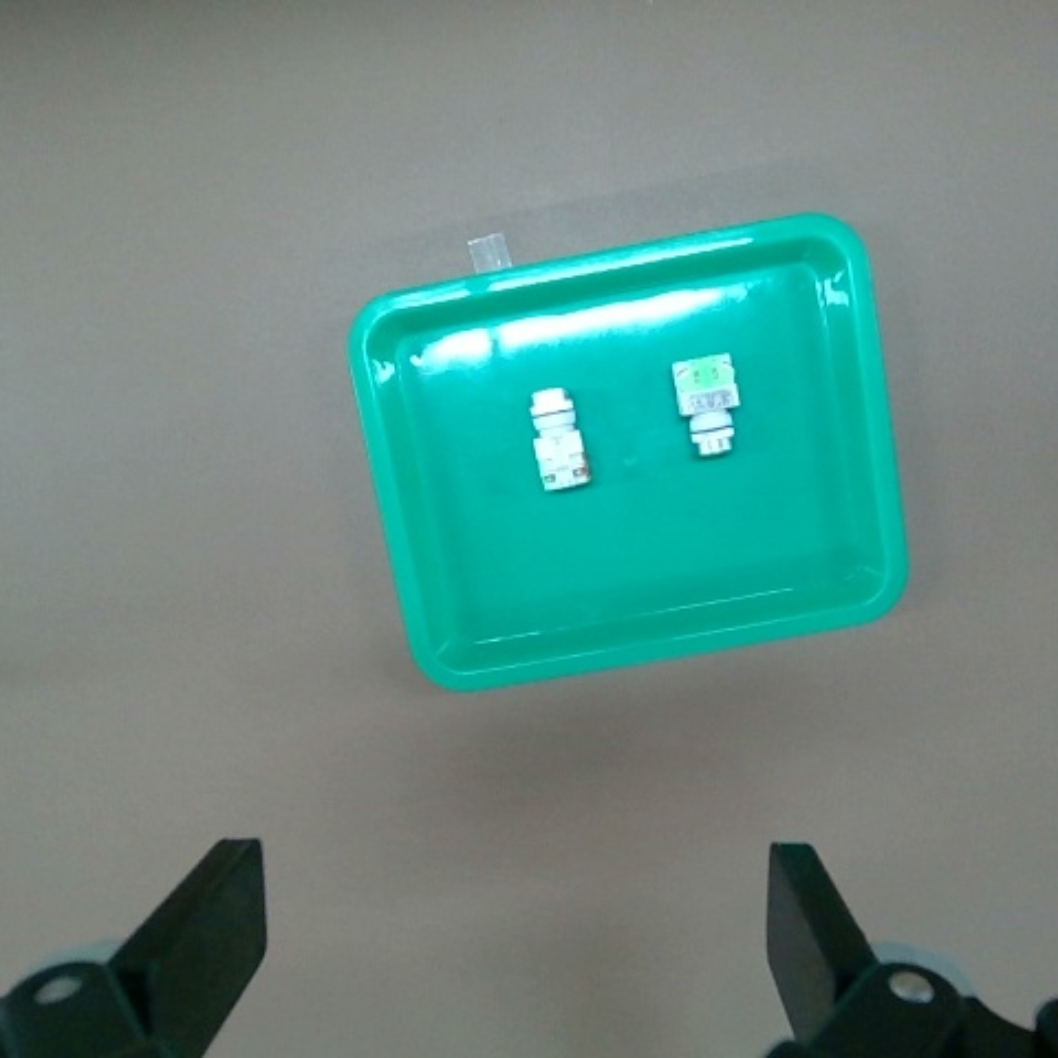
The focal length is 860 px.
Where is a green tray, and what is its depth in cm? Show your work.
Location: (677, 556)
Opposite edges: (382, 502), (887, 408)
Span in pixels = √((887 - 382)² + (502 - 408)²) = 514 px
Physical span ≈ 32.8 cm
Distance from the camera = focal length × physical span / span in pixels = 860 × 32.8 / 514 = 54.9 cm
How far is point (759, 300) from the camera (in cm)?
56.1
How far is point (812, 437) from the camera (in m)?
0.572
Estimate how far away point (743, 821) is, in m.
0.612
